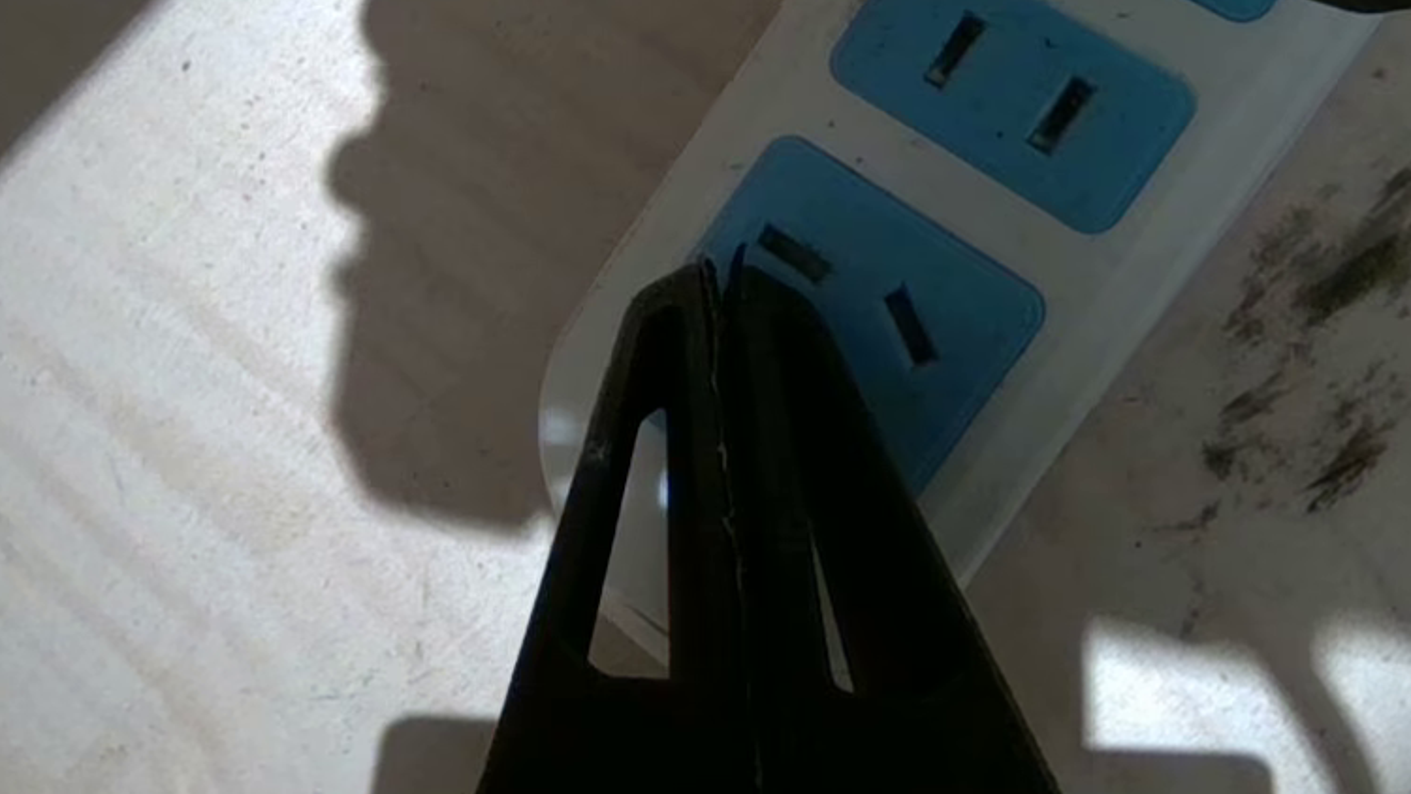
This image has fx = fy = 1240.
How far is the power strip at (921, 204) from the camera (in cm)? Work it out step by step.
True size ≈ 5.0 cm
Endpoints: (738, 76), (1131, 351)
Size in pixels = √((1131 - 738)² + (351 - 76)²) = 480 px
Depth = focal length × true size / size in pixels = 1240 × 5.0 / 480 = 12.9 cm
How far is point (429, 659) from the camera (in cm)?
17.5
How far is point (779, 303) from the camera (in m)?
0.12
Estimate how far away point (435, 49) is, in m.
0.19
